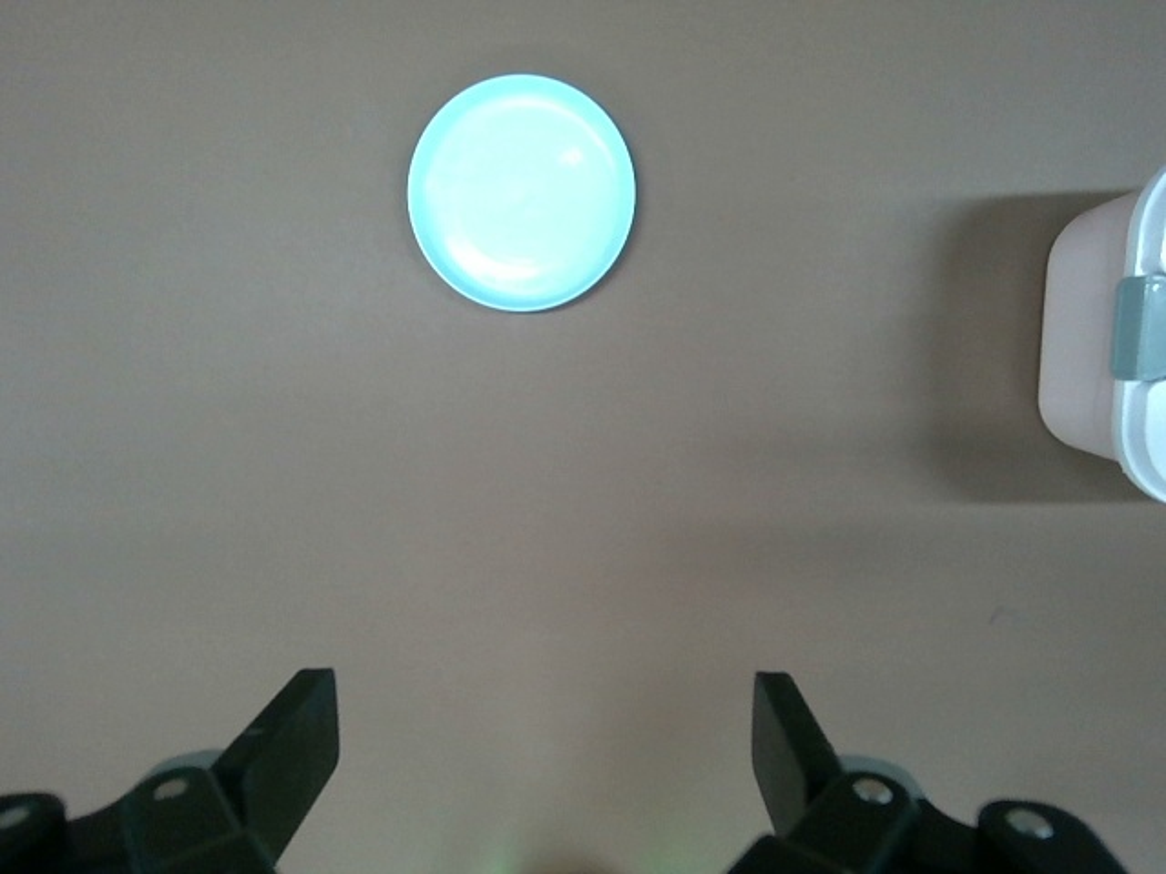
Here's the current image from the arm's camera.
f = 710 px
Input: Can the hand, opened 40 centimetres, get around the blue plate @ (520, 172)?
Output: Yes
